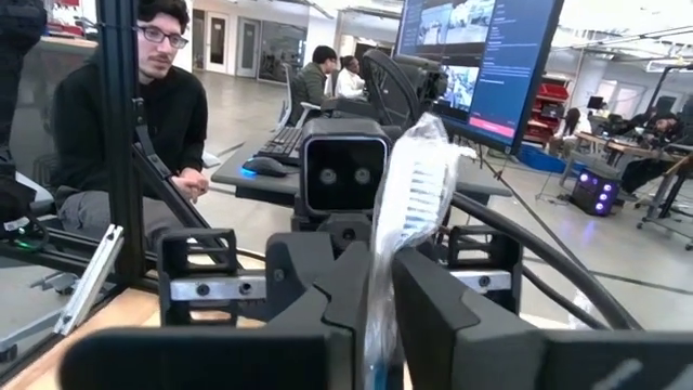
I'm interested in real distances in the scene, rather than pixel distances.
How far apart, point to point, are the spot at pixel 231,77 and the spot at pixel 497,256? No need to be exact. Say it as you would aloud.
=> Five hundred fifty-eight centimetres
what's the real distance the spot at pixel 421,286 to the spot at pixel 223,43
No need to be exact. Say it as you would aloud.
=> Five hundred forty-eight centimetres
Estimate the camera's range to the spot at pixel 231,77. No need to be exact. Say it as you would aloud.
=> Five hundred seventeen centimetres
Please determine whether the spot at pixel 152,160 is closer to the camera than the spot at pixel 497,256.
=> No
Depth estimate for the spot at pixel 441,286, please. No need to be exact. Say it as you would aloud.
=> Seven centimetres
Tell me the distance from the viewpoint to the spot at pixel 223,43. No need to be exact. Say it as you would aloud.
=> Four hundred eighty-three centimetres
